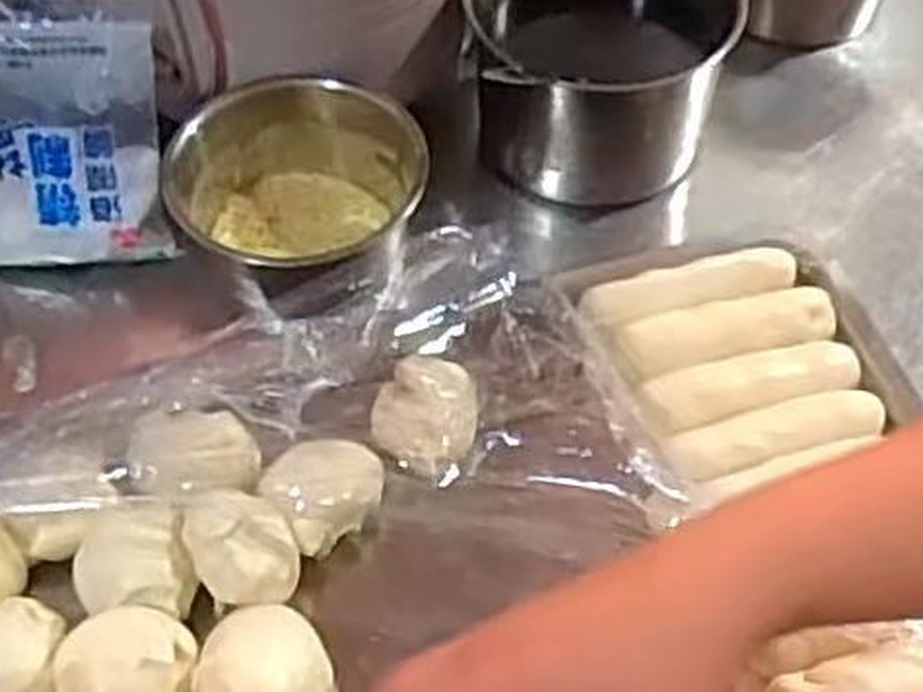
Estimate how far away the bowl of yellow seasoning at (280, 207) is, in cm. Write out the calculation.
Edge pixels: (162, 185), (428, 185)
Real size ≈ 14.2 cm
Size in the image = 428 − 162 = 266 px
Focal length ≈ 1170 px
Depth = focal length × real size / size in the image = 1170 × 14.2 / 266 = 62.5 cm
